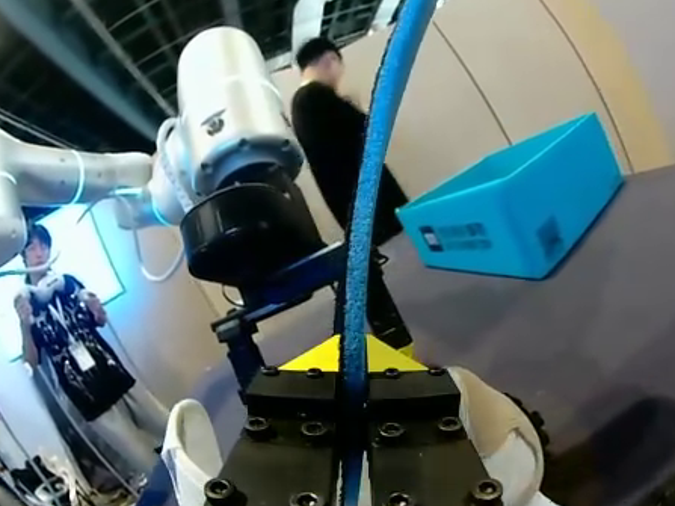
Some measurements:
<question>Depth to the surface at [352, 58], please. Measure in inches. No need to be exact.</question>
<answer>67 in.</answer>
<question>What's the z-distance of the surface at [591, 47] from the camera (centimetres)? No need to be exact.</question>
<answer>127 cm.</answer>
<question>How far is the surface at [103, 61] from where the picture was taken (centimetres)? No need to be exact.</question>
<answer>331 cm.</answer>
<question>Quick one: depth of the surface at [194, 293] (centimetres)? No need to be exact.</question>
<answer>184 cm.</answer>
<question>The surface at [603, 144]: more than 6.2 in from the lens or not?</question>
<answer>Yes.</answer>
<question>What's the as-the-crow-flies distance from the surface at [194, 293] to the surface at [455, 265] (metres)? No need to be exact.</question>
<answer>1.71 m.</answer>
